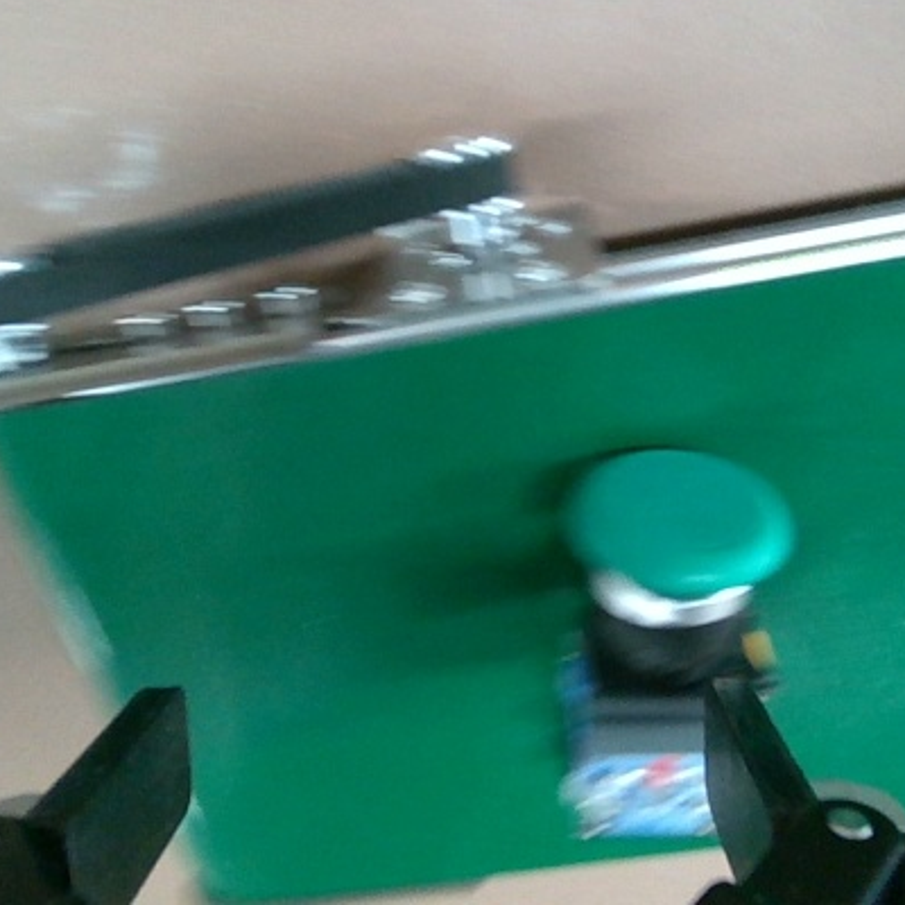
**How much higher or lower than the tool line is the conveyor belt @ (345, 569), as seen by the wrist camera? A rough figure will do. Spell it out.**
Up by two centimetres.

**Please report the left/right offset of the green button @ (679, 544) from the gripper. A rough figure will do. Spell it out.**
Right by four centimetres.

**The conveyor belt @ (345, 569), relative to the gripper: left side or right side?**
Left.

